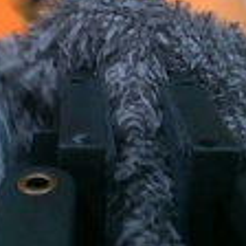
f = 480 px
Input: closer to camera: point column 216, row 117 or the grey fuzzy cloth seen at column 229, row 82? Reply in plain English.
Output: Of the two, point column 216, row 117 and the grey fuzzy cloth seen at column 229, row 82, the one nearest the camera is point column 216, row 117.
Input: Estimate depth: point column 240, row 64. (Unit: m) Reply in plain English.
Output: The distance between the lens and point column 240, row 64 is 0.11 metres.
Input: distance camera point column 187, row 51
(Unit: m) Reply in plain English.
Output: Point column 187, row 51 lies at roughly 0.11 metres from the camera.
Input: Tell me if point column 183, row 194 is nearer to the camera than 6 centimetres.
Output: No
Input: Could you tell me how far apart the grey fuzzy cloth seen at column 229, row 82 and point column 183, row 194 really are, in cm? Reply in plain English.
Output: The real-world distance between the grey fuzzy cloth seen at column 229, row 82 and point column 183, row 194 is approximately 4 centimetres.
